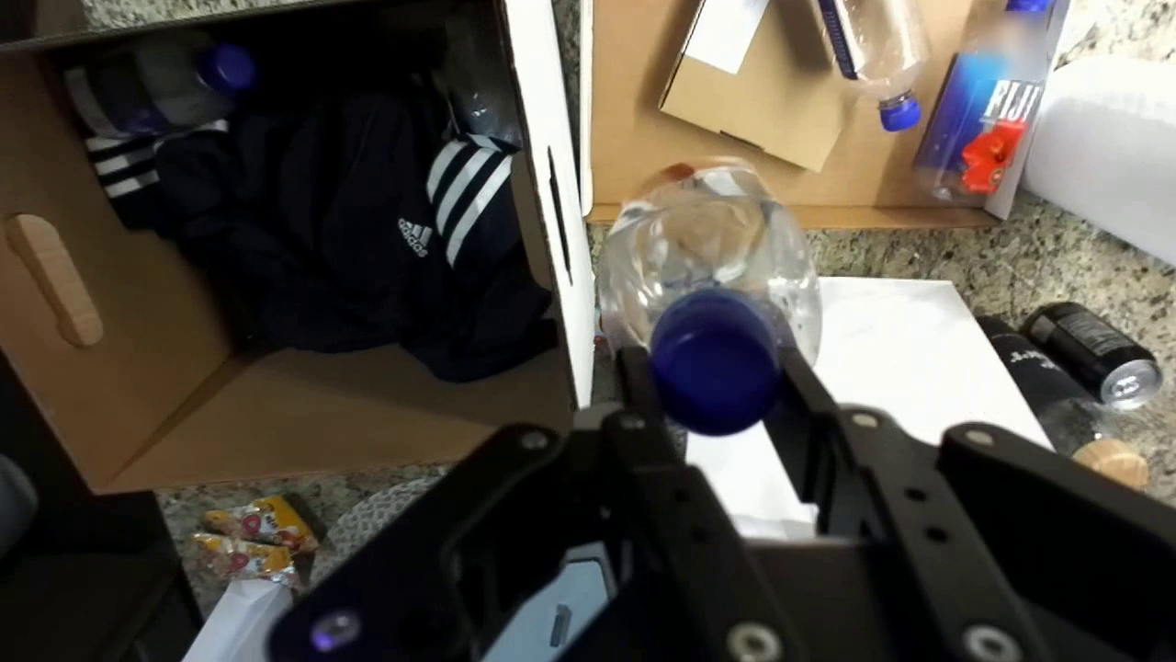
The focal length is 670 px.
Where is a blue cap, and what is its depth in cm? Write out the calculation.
Pixel: (712, 346)
Edges: (701, 292), (729, 433)
Size in pixels = sqrt((729 - 701)**2 + (433 - 292)**2) = 144 px
Actual size ~ 3.4 cm
Distance from the camera = focal length * actual size / size in pixels = 670 * 3.4 / 144 = 15.8 cm
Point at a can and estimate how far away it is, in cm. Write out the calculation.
Pixel: (1113, 366)
Edges: (1074, 376), (1116, 328)
Size in pixels = sqrt((1116 - 1074)**2 + (376 - 328)**2) = 64 px
Actual size ~ 6.3 cm
Distance from the camera = focal length * actual size / size in pixels = 670 * 6.3 / 64 = 66.0 cm
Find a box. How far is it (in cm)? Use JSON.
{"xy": [173, 412], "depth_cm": 61.4}
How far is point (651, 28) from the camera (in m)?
0.597
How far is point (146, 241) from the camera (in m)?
0.607
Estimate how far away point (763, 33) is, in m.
0.575
